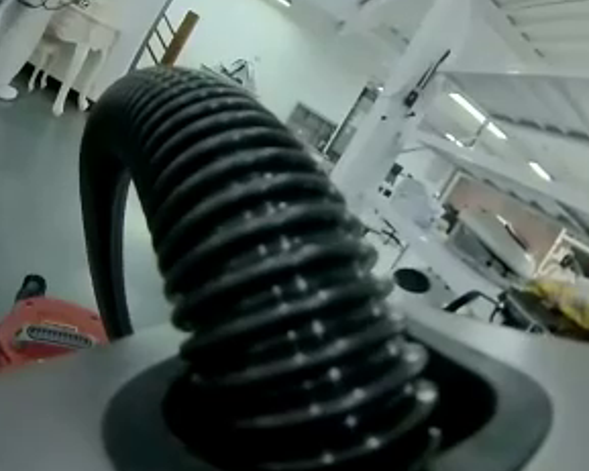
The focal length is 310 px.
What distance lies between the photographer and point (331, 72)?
493.1cm

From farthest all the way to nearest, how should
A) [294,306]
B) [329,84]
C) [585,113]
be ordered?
[329,84] > [585,113] > [294,306]

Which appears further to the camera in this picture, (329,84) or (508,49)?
(329,84)

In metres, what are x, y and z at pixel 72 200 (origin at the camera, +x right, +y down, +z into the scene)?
(-1.119, -0.119, 1.388)

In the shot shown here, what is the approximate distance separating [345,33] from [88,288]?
494.4cm

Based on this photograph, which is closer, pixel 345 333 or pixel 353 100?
pixel 345 333

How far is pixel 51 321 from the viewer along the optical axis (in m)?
0.477

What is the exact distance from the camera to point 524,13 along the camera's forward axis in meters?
1.668

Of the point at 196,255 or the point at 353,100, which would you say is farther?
the point at 353,100

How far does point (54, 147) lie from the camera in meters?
1.586

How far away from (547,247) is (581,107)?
218.49 inches

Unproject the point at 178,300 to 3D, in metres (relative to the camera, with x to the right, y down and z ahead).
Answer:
(-0.026, 0.015, 0.070)

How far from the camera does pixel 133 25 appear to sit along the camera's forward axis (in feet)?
6.575

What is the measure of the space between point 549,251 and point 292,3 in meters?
6.535

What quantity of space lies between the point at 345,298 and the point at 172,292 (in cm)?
3.8

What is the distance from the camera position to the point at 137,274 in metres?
1.313

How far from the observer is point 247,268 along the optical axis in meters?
0.064

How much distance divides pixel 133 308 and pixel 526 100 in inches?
78.85

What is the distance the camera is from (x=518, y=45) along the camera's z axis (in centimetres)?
200.2

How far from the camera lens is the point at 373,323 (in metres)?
0.069

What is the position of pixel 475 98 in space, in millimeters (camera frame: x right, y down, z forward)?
(1154, -813, 1609)

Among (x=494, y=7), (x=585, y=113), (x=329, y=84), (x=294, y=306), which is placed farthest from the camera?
(x=329, y=84)
